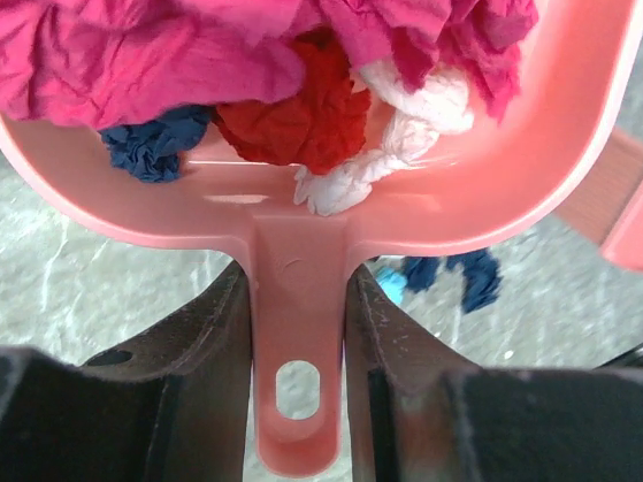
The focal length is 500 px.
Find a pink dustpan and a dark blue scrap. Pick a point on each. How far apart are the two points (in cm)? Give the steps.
Pink dustpan: at (497, 174), depth ≈ 12.9 cm
Dark blue scrap: at (145, 145), depth ≈ 12.6 cm
Difference across the image ≈ 9.1 cm
Depth difference = 12.9 - 12.6 = 0.3 cm
Straight-line distance = sqrt(difference across the image^2 + depth difference^2) = sqrt(9.1^2 + 0.3^2) = 9.1 cm
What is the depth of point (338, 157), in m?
0.114
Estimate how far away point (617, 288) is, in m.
0.652
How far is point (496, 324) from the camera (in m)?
0.592
